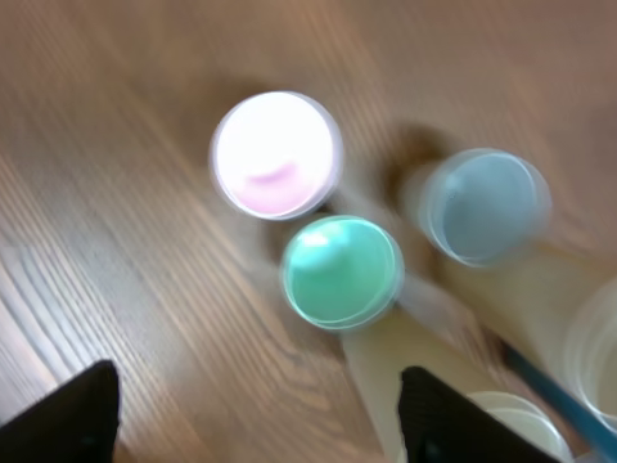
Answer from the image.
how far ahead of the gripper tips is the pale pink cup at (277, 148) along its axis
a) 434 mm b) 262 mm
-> b) 262 mm
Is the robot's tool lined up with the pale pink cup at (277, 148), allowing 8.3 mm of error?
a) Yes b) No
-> b) No
